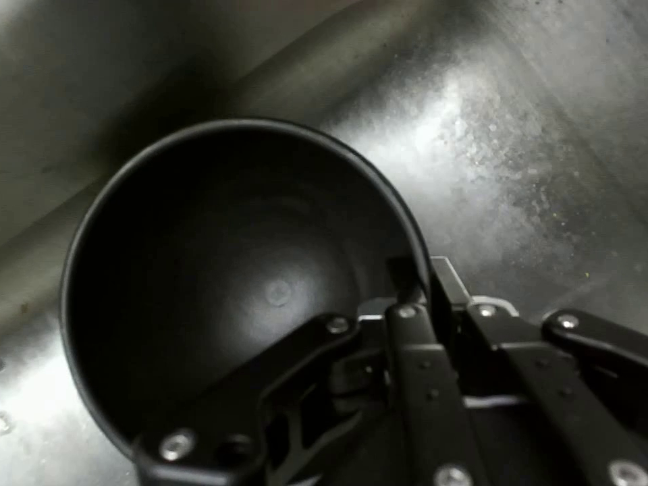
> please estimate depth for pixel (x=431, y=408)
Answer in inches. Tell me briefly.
The z-distance from the camera to pixel (x=431, y=408) is 3.3 in.
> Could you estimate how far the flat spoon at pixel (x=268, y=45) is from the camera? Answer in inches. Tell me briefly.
I can't find the flat spoon in this picture.
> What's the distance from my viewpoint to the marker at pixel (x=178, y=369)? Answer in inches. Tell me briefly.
I'd need a view that shows the marker, and this one doesn't.
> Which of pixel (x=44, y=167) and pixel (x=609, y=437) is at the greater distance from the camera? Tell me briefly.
Of the two, pixel (x=44, y=167) and pixel (x=609, y=437), the farther is pixel (x=44, y=167).
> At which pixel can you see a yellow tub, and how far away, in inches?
I can't see the yellow tub here.
